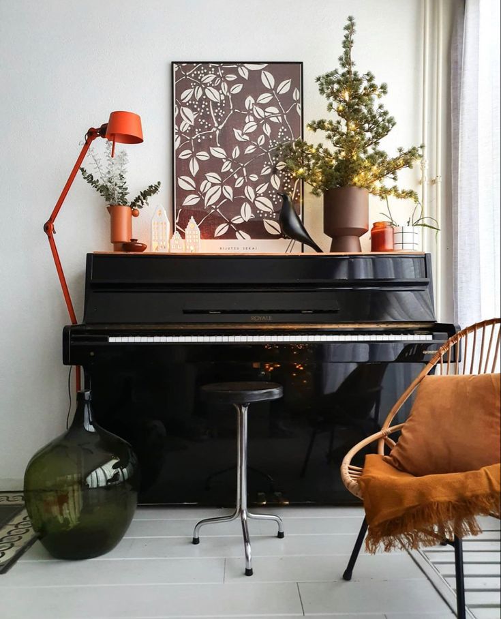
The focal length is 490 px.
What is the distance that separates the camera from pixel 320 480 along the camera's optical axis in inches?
94.3

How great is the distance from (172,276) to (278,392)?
0.86 m

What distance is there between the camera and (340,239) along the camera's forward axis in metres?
2.59

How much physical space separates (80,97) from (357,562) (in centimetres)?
278

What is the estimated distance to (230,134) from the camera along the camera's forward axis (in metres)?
2.85

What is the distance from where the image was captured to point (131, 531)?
218 cm

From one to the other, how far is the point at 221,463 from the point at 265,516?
15.7 inches

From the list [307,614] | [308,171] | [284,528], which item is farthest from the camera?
[308,171]

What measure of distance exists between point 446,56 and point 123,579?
312 cm

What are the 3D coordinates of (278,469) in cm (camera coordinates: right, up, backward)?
(14, -79, -240)

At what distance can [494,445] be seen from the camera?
4.64 feet

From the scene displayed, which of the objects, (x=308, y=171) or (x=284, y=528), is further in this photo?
(x=308, y=171)

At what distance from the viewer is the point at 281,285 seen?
8.04 feet

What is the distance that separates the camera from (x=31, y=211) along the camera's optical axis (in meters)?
2.82

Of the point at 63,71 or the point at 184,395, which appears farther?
the point at 63,71

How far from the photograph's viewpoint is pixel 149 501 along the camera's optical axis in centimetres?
240

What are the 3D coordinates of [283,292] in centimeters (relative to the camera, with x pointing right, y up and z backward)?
(17, 9, -245)

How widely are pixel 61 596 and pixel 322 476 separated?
125cm

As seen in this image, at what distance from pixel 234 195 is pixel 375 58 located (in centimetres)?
115

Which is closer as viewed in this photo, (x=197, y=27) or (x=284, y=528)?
(x=284, y=528)

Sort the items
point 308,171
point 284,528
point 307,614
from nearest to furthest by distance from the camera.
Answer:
point 307,614 → point 284,528 → point 308,171

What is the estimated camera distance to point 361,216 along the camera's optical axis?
8.32 ft

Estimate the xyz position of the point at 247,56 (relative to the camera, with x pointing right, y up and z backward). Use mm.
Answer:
(-20, 1486, -2854)
